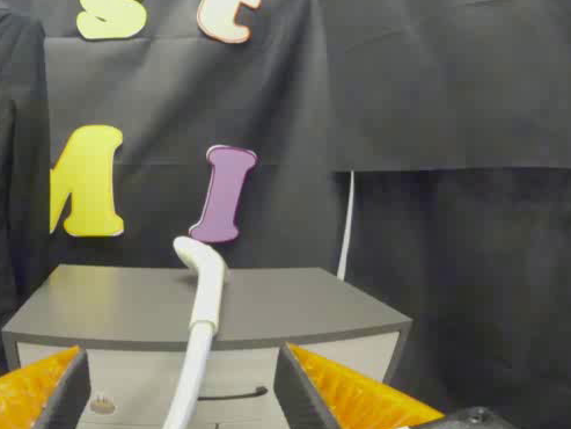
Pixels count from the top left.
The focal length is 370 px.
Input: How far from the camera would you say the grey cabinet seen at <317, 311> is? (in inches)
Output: 21.4
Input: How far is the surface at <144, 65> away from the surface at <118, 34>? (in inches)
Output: 5.1
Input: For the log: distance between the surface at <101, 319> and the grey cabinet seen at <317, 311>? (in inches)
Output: 12.2
